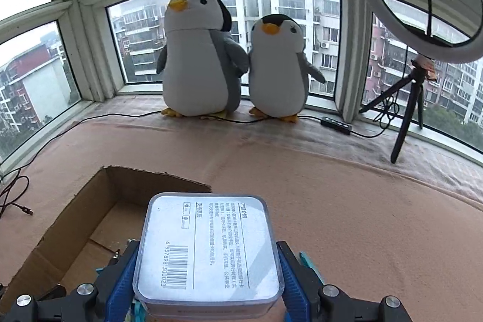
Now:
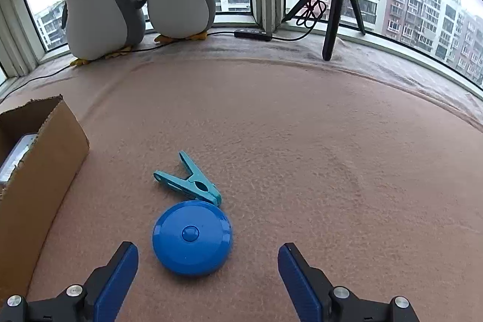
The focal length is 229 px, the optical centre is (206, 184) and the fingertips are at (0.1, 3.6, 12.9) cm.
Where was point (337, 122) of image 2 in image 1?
[398, 232]
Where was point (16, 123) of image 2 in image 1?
[125, 179]
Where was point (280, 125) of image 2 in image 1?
[361, 232]
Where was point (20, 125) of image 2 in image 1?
[127, 181]
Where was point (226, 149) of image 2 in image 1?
[328, 251]
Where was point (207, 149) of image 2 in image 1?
[315, 250]
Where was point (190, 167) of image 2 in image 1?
[314, 270]
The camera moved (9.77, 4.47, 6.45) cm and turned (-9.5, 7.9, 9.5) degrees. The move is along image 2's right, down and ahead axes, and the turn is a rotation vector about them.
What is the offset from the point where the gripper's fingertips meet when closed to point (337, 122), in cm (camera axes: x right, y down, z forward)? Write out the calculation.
In image 1: (398, 232)
Lens distortion: too large to triangulate
Depth ≈ 19.6 cm
Right of the camera ≈ 13.1 cm
Down from the camera ≈ -6.2 cm
From the fingertips = (right, down, depth) − fingertips = (13.1, -6.2, 19.6) − (0.1, 3.6, 12.9) = (13.0, -9.8, 6.7) cm
Between the fingers? no
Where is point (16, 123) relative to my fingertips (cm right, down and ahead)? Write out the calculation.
In image 1: (125, 179)
Lens distortion: too large to triangulate
Depth ≈ 20.0 cm
Right of the camera ≈ -23.4 cm
Down from the camera ≈ -7.5 cm
From the fingertips = (right, down, depth) − fingertips = (-23.4, -7.5, 20.0) − (0.1, 3.6, 12.9) = (-23.5, -11.1, 7.1) cm
Between the fingers? no
